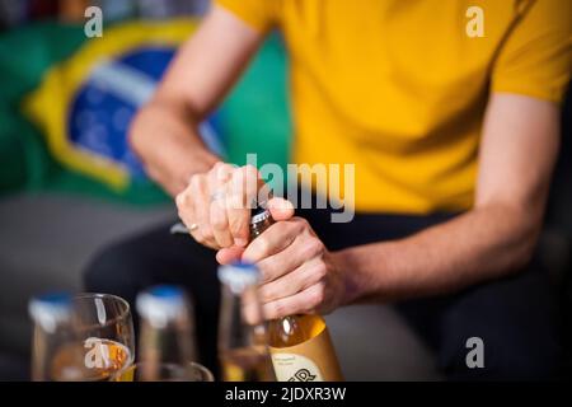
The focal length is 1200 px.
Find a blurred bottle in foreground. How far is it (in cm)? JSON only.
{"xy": [243, 327], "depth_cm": 109.3}
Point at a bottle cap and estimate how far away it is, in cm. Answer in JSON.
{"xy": [162, 304], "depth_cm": 101.5}
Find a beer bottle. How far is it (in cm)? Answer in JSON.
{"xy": [298, 336], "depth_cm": 127.4}
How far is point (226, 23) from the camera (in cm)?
183.9
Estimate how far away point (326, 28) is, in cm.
178.0
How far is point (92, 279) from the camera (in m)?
1.69
